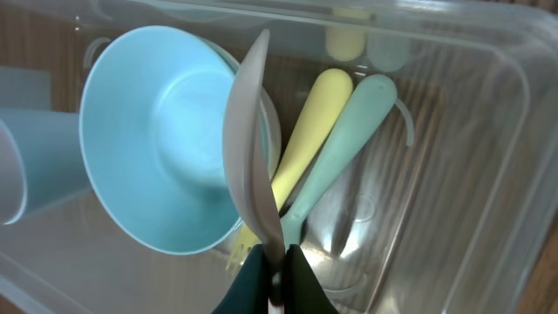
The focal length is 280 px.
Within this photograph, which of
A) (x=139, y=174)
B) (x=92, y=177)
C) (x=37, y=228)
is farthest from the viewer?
(x=37, y=228)

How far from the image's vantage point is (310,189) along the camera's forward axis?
7.33 inches

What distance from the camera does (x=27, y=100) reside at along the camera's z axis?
0.295m

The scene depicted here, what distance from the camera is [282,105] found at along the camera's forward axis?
0.186 meters

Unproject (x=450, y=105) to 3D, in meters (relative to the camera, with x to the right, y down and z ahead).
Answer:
(0.091, -0.028, 0.150)

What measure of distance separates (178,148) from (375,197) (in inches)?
5.44

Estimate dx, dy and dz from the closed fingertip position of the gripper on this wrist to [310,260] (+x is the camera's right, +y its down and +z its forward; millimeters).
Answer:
(23, 39, 105)

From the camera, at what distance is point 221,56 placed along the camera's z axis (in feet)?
0.447

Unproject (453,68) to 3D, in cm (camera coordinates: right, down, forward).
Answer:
(9.1, -4.6, 14.6)

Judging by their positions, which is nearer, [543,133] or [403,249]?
[543,133]

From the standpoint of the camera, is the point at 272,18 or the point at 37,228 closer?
the point at 272,18

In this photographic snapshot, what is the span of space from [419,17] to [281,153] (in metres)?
0.110

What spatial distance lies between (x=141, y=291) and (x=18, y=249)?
219mm

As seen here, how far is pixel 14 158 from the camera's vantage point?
161mm

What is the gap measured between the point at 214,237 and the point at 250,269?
3.50 inches

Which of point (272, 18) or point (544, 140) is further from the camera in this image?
point (272, 18)

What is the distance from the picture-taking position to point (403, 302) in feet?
0.595

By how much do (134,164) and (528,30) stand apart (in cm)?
23.0

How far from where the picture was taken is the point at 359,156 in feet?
0.569

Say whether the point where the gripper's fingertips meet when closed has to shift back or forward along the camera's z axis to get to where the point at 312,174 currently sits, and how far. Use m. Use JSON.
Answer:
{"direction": "forward", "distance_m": 0.088}

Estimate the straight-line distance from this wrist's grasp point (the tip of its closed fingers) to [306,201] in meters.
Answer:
0.096

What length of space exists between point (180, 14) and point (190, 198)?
132mm

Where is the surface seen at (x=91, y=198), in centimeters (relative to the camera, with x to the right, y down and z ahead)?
(-19.1, 4.1, 28.5)

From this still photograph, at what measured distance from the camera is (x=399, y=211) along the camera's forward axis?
0.560 ft

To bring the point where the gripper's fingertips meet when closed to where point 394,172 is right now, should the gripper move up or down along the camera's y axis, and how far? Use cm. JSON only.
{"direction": "up", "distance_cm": 2.5}

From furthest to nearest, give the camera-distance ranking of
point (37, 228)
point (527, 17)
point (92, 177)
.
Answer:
1. point (37, 228)
2. point (92, 177)
3. point (527, 17)

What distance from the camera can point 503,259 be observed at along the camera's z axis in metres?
0.154
